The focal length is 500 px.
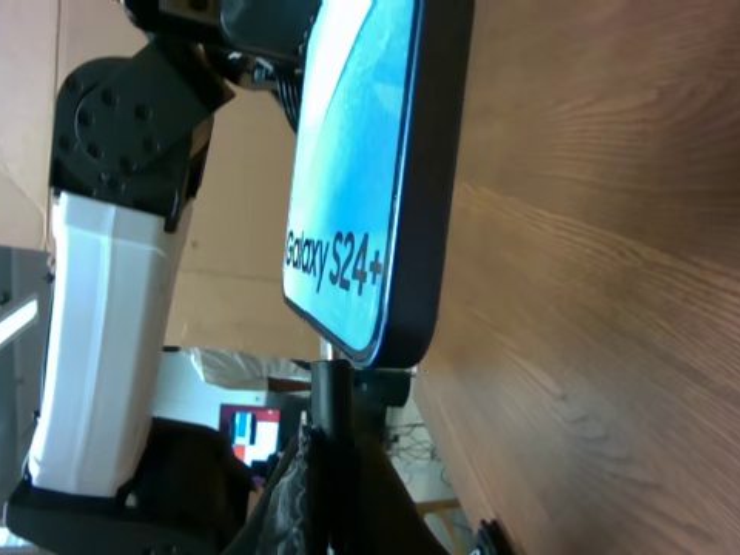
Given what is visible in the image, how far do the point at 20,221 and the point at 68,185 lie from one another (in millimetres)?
727

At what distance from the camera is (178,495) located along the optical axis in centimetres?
32.6

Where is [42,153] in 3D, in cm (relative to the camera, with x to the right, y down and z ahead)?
(-53.4, -20.2, 78.7)

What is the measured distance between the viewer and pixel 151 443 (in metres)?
0.36

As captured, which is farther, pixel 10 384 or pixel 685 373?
pixel 10 384

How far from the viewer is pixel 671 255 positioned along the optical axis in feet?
1.26

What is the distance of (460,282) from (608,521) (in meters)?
0.44

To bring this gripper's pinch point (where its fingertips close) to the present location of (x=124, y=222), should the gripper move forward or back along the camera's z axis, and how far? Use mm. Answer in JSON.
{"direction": "forward", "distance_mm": 145}

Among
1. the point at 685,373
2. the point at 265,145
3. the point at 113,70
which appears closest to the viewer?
the point at 113,70

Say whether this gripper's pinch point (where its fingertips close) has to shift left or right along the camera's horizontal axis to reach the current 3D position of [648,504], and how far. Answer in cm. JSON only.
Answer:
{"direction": "right", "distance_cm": 21.2}

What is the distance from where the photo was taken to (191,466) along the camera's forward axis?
351 millimetres

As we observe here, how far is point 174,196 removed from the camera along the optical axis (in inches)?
9.36

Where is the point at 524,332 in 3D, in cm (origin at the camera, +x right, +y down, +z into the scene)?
(18.0, 6.4, 59.1)

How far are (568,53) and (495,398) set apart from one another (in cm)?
41.7

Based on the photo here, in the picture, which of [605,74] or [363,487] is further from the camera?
[605,74]

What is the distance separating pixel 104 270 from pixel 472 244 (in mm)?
605

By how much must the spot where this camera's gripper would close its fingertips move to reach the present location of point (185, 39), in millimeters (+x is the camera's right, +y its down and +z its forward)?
(-50, -104, 48)

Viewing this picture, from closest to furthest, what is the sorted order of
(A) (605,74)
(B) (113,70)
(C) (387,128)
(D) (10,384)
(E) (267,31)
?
1. (C) (387,128)
2. (E) (267,31)
3. (B) (113,70)
4. (A) (605,74)
5. (D) (10,384)

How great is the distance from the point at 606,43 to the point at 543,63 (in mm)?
127

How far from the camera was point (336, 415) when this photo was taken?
0.296 feet

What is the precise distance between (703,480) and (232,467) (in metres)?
0.33

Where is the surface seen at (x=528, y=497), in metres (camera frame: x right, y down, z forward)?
(0.171, 0.238, 0.547)

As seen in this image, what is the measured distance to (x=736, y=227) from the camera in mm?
332

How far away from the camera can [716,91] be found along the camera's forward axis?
358mm

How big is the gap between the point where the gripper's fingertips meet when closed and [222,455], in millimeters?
322

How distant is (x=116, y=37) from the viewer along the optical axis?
76.7 cm
